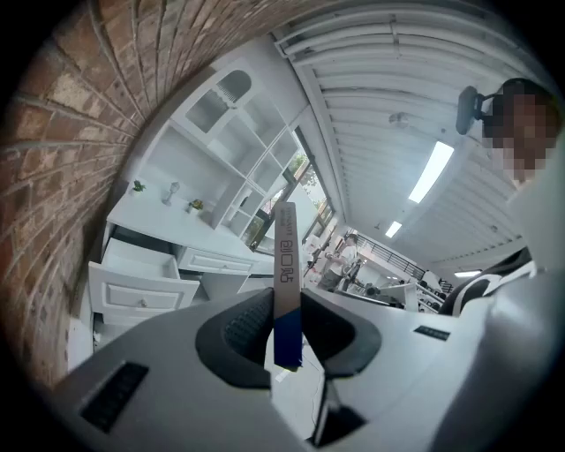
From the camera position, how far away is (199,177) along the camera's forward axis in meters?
1.03

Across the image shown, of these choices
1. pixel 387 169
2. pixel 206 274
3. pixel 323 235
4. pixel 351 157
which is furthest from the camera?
pixel 323 235

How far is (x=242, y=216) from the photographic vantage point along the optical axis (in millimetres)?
1333

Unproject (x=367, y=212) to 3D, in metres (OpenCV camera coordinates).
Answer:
(2.571, -0.387, 3.736)

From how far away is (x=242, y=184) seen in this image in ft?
3.51

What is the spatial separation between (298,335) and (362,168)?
9.907 feet

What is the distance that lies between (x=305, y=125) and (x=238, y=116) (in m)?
1.42

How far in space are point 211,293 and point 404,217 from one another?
421.1cm

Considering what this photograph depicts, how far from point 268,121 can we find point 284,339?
5.049ft

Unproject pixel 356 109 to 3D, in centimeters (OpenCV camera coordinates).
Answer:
(97.9, -159.1, 134.9)

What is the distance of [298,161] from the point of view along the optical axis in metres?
2.35

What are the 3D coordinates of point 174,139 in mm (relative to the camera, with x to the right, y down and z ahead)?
(-837, -645, 734)

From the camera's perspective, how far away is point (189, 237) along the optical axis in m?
0.67

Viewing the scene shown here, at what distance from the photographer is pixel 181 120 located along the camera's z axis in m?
0.54

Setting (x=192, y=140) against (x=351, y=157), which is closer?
(x=192, y=140)

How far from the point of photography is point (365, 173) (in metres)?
2.44

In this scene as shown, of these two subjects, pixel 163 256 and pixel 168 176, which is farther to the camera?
pixel 168 176

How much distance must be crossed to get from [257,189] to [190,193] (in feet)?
2.03

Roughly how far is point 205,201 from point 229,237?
0.44 m

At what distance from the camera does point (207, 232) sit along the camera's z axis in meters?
0.90

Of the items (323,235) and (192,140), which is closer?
(192,140)

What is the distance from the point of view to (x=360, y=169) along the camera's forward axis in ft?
7.89

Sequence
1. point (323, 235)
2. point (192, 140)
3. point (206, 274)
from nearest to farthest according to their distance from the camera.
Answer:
point (192, 140) < point (206, 274) < point (323, 235)
